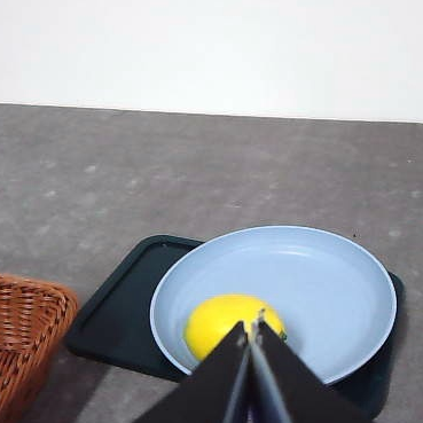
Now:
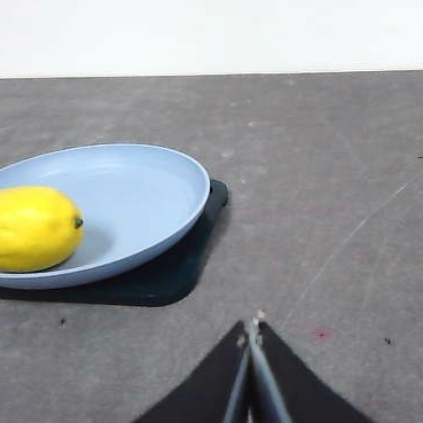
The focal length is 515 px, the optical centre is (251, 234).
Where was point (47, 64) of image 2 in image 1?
[209, 102]
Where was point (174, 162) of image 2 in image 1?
[354, 256]
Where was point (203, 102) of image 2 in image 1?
[362, 159]
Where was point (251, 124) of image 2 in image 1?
[415, 194]
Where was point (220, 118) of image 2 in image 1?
[382, 184]
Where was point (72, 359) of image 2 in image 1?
out of view
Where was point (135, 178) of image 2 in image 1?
[315, 265]
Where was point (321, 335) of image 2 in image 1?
out of view
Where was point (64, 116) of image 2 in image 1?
[230, 167]
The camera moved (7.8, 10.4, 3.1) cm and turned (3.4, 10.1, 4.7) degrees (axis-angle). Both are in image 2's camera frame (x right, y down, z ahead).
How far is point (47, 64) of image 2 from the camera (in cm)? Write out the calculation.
Same point in image 1: (209, 102)
Lens distortion: small
Without the rotation = (209, 102) rotated by (-3.4, -10.1, -4.7) degrees = (107, 138)
Parallax in y = 138 - 64 = 74 px
Pixels from centre = 138 - 234 = -96 px
Depth = (focal length * move down - pixels from centre * move ahead) / parallax = (515 * 10.4 - (-96) * 3.1) / 74 = (5356 - (-297.6)) / 74 = 5653.6 / 74 = 76.4 cm
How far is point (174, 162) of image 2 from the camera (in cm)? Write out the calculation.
Same point in image 1: (354, 256)
Lens distortion: small
Without the rotation = (354, 256) rotated by (-3.4, -10.1, -4.7) degrees = (265, 281)
Parallax in y = 281 - 162 = 119 px
Pixels from centre = 281 - 234 = 47 px
Depth = (focal length * move down - pixels from centre * move ahead) / parallax = (515 * 10.4 - 47 * 3.1) / 119 = (5356 - 145.7) / 119 = 5210.3 / 119 = 43.8 cm
